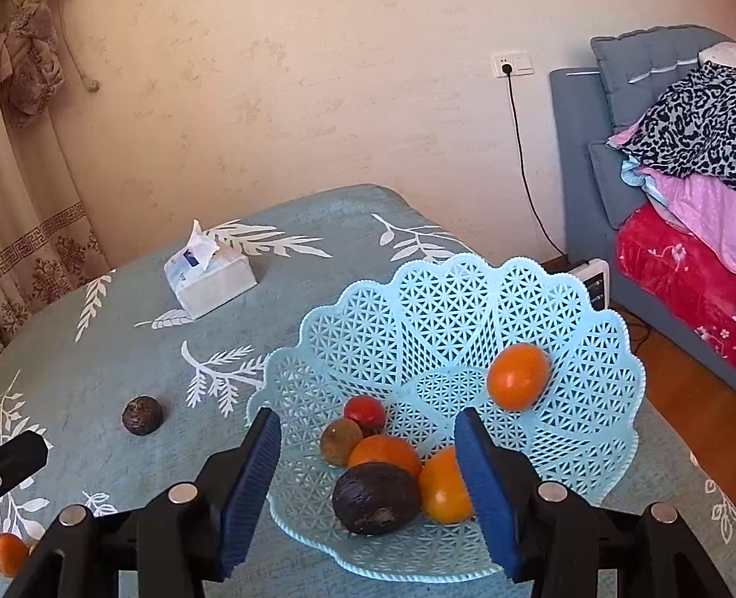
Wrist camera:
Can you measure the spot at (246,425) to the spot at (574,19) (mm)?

1753

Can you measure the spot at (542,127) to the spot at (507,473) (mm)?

1560

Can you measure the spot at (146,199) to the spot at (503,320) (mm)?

1186

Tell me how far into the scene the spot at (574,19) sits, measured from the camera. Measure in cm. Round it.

113

